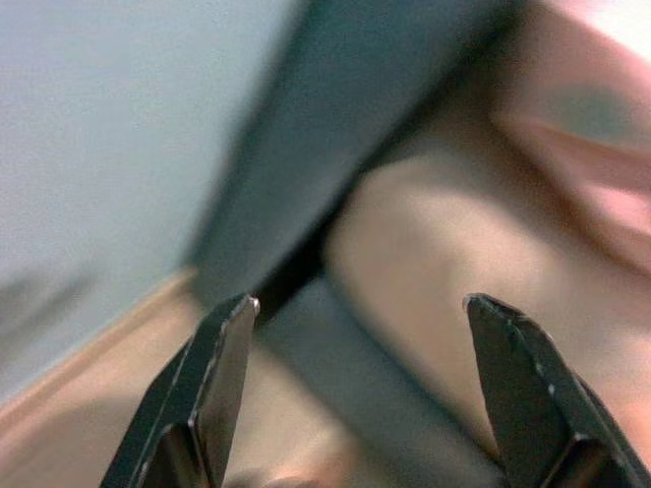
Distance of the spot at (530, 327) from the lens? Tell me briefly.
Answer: 88 millimeters or so.
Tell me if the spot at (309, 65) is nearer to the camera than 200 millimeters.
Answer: No.
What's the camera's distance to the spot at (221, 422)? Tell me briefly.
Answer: It's about 80 millimeters away.
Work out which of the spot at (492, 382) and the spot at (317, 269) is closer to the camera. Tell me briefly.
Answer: The spot at (492, 382), I think.
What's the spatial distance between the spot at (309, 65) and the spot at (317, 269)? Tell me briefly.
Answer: Roughly 224 millimeters.
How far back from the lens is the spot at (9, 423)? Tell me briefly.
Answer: It's about 482 millimeters away.
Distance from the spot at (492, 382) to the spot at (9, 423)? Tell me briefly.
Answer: Just about 592 millimeters.
